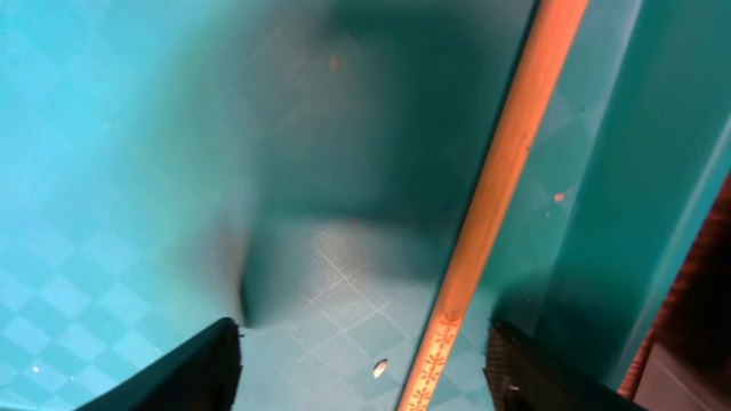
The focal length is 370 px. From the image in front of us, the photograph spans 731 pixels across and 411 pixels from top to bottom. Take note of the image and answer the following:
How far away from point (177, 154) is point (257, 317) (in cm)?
4.7

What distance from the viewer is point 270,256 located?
0.092 m

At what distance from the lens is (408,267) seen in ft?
0.293

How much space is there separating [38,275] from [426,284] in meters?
0.106

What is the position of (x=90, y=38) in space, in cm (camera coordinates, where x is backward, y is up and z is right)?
(-7.5, 3.4, -5.6)

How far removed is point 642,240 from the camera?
6.9 cm

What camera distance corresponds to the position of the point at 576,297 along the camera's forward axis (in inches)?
3.25

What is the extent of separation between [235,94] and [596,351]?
9.5 cm

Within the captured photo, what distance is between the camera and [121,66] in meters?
0.077

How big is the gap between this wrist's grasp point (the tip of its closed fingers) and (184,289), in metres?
0.049

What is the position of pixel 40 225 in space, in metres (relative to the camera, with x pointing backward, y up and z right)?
(-0.095, -0.006, -0.083)

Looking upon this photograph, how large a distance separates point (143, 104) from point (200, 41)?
2.0 cm

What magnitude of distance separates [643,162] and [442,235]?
0.041m

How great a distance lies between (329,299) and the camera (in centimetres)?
9.5

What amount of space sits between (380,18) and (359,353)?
8.2 centimetres

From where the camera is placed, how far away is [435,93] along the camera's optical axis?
7.3cm

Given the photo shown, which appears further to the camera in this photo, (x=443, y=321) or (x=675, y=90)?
(x=443, y=321)

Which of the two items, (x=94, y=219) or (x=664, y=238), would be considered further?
(x=94, y=219)

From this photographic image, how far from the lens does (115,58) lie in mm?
77

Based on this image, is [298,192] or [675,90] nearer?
[675,90]

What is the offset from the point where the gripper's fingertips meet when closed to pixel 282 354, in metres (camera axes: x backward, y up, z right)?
(-0.010, -0.008, -0.022)

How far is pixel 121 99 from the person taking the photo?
8.0 centimetres

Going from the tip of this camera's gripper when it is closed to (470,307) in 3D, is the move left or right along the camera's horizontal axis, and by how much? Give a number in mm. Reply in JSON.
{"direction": "right", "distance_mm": 27}

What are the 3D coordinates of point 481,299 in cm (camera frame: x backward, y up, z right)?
(-9.1, -2.4, 2.9)
